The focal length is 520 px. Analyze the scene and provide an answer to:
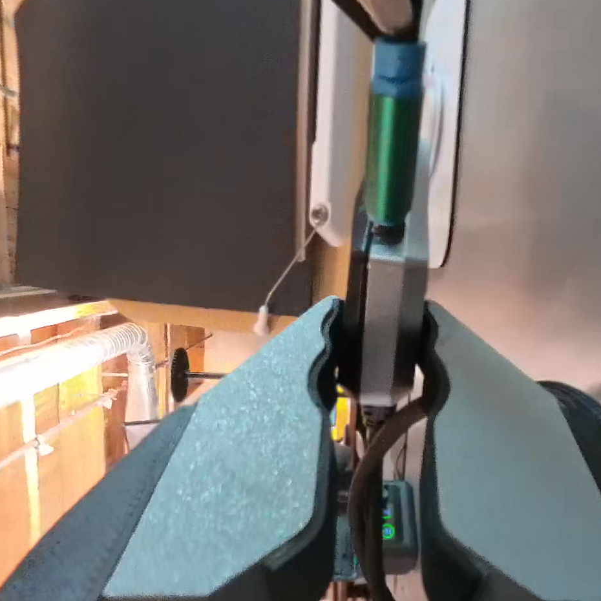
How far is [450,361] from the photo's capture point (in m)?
0.102

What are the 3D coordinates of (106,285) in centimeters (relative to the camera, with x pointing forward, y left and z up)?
(45.2, 15.0, 0.7)

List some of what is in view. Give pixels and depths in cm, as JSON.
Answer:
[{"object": "switch", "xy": [388, 316], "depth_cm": 10.9}]

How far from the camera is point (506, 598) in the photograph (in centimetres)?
5.8

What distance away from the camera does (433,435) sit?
0.083 meters

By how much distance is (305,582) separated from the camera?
7.0cm

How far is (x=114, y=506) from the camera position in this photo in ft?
0.255

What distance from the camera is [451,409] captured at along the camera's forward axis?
0.292 ft

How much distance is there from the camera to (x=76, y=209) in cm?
50.3

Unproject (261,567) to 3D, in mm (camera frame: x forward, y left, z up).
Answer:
(65, 5, -35)

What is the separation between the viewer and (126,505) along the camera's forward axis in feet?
0.256

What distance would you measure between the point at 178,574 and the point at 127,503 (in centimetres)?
1.6
